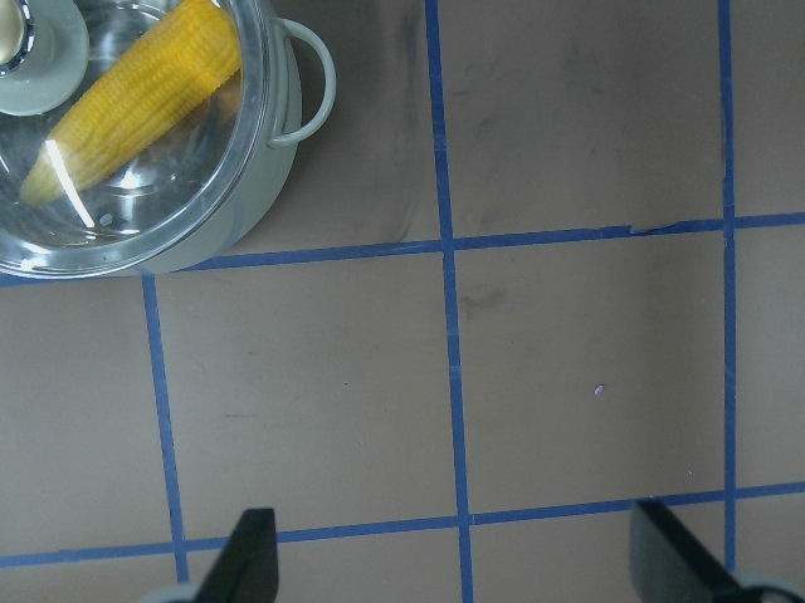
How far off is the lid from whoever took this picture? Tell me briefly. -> The camera depth at the lid is 393 mm.
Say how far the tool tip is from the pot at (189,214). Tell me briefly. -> Distance from the fingertips to the pot: 249 mm.
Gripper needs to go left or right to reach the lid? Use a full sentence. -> Compared with the jaws, the lid is off to the left.
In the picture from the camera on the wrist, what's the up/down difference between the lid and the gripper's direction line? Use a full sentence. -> For the arm to point straight at the lid, its up/down shift in the gripper's own frame is 124 mm up.
